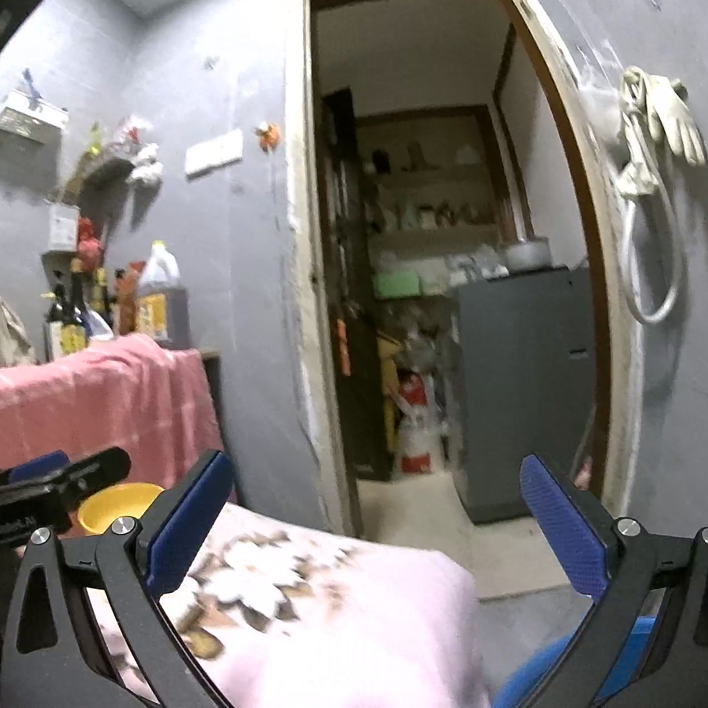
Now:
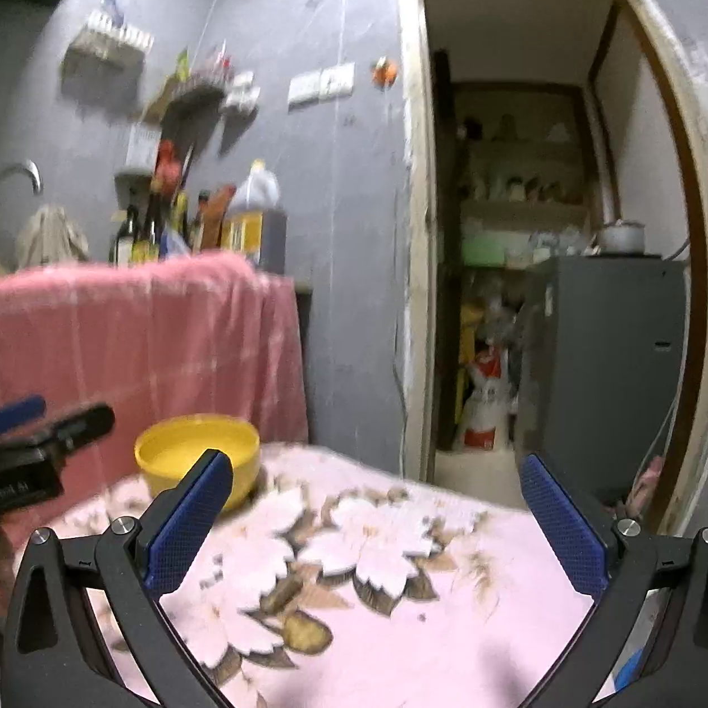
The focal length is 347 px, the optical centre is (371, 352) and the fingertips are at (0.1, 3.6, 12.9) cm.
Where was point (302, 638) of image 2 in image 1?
[203, 648]
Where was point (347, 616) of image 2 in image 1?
[235, 632]
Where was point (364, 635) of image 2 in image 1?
[250, 645]
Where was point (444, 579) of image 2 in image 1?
[306, 604]
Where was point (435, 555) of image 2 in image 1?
[300, 585]
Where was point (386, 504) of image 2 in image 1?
[268, 546]
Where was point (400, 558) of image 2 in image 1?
[272, 589]
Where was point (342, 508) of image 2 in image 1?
[234, 551]
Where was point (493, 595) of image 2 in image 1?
[340, 616]
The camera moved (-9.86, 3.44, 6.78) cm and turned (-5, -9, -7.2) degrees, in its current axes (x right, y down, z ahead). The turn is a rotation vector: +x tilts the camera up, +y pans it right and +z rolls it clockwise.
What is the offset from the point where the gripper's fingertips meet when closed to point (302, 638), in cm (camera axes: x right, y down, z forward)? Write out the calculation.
Same point in image 1: (203, 648)
Lens distortion: too large to triangulate
Estimated depth ≈ 16.4 cm
Right of the camera ≈ -4.5 cm
Down from the camera ≈ 18.6 cm
From the fingertips = (right, down, depth) - fingertips = (-4.5, 18.6, 16.4) - (0.1, 3.6, 12.9) = (-4.6, 15.0, 3.5) cm
If I closed now, would that point be between the fingertips? no
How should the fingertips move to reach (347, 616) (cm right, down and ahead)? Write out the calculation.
Same point in image 1: (235, 632)
Lens distortion: too large to triangulate
Estimated depth ≈ 18.7 cm
Right of the camera ≈ -1.7 cm
Down from the camera ≈ 18.2 cm
From the fingertips = (right, down, depth) - fingertips = (-1.7, 18.2, 18.7) - (0.1, 3.6, 12.9) = (-1.8, 14.6, 5.8) cm
If I closed now, would that point be between the fingertips? no
